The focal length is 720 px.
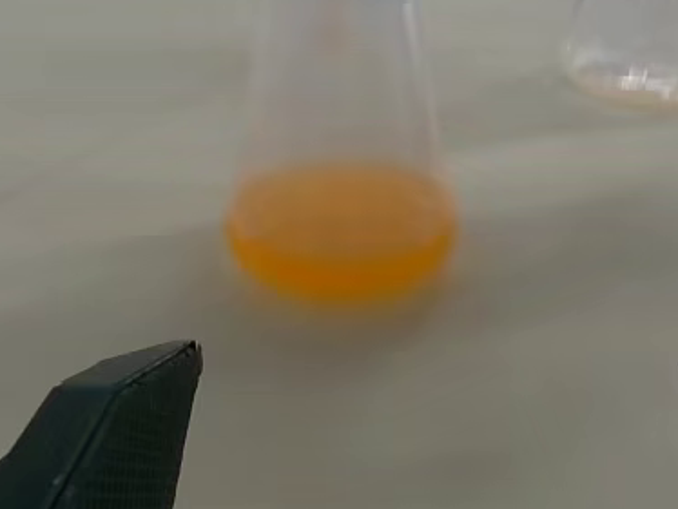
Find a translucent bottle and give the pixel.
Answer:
(341, 105)

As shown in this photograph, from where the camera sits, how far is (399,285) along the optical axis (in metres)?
0.256

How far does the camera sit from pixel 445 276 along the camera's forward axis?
267 millimetres

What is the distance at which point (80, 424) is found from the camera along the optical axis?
0.069 metres

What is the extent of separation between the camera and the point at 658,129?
1.260 ft

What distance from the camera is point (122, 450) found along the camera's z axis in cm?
7.2

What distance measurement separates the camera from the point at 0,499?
0.198 feet

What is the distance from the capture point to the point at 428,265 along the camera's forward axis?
0.263 metres
